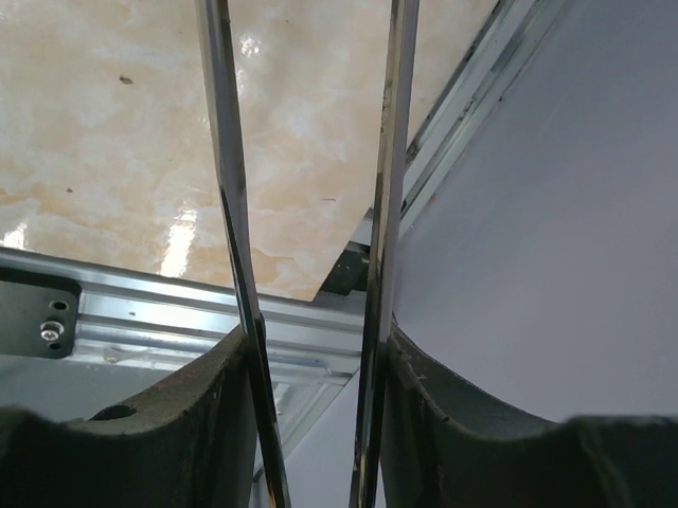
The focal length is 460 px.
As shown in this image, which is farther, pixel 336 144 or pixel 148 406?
pixel 336 144

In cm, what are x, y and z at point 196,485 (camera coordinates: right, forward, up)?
(-2.0, 6.3, -3.2)

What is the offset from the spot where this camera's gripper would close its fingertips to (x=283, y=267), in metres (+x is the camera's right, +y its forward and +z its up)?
(-0.029, 0.149, 0.013)

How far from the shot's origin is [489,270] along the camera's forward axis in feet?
0.923

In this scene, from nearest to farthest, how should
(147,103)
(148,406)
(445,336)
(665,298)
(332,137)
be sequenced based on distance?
1. (148,406)
2. (665,298)
3. (147,103)
4. (332,137)
5. (445,336)

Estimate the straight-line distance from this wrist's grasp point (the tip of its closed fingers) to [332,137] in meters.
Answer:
0.123

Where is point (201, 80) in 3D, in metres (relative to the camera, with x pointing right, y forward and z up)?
(-0.062, 0.207, 0.079)

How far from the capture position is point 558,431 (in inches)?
1.34

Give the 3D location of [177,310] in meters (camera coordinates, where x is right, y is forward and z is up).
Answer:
(-0.108, 0.303, -0.038)

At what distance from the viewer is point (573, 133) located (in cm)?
24.6

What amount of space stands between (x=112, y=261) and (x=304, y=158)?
12.9cm

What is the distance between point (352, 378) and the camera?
39.8 cm

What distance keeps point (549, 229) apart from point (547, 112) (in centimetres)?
7.2

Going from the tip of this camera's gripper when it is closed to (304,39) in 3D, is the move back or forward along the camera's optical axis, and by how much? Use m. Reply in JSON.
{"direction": "forward", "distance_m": 0.055}

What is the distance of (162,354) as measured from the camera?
0.327 metres

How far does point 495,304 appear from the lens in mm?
270

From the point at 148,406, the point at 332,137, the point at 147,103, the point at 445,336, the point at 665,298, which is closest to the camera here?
the point at 148,406

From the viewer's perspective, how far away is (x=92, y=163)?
22.3 centimetres

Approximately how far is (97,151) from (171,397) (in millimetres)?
182

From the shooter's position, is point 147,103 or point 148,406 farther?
point 147,103

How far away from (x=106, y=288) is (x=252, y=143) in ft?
0.441

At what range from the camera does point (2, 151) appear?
21.0cm

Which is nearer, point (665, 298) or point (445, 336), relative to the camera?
point (665, 298)

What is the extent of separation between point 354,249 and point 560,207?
0.135 m

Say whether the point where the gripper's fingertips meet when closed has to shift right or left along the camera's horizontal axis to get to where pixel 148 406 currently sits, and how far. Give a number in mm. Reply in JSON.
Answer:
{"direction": "left", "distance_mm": 24}

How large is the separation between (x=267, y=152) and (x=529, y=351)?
17.2 centimetres

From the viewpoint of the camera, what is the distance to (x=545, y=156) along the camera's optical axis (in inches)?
10.28
